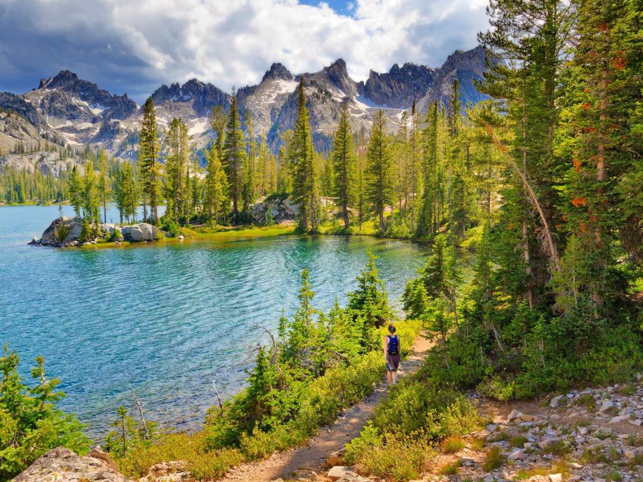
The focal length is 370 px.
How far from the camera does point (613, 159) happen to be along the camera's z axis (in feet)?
43.4

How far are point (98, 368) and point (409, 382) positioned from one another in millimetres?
15327

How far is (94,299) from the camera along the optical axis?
2979 cm

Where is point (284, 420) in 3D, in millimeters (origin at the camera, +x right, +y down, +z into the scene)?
(-1239, 5993, 12304)

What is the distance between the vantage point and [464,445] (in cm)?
920

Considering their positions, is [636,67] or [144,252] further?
[144,252]

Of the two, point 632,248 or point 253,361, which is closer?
point 632,248

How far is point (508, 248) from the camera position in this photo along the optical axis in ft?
55.2

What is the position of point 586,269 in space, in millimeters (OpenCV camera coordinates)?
(9224, 983, 12790)

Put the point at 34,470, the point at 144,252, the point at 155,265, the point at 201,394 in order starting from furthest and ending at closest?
the point at 144,252, the point at 155,265, the point at 201,394, the point at 34,470

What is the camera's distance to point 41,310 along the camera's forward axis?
88.3ft

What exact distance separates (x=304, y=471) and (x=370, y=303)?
11.8 metres

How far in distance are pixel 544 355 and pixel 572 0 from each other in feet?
45.9

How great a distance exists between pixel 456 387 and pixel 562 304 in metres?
4.72

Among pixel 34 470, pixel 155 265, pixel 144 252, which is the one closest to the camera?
pixel 34 470

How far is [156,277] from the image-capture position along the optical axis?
36.9 meters

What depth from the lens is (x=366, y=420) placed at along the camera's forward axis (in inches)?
477

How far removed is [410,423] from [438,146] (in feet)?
184

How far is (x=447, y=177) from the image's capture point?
5519 cm

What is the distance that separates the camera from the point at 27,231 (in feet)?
251

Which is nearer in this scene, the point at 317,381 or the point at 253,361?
the point at 317,381

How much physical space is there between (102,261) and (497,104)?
45397mm

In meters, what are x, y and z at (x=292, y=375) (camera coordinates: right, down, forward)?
(-1.17, 5.34, 14.64)
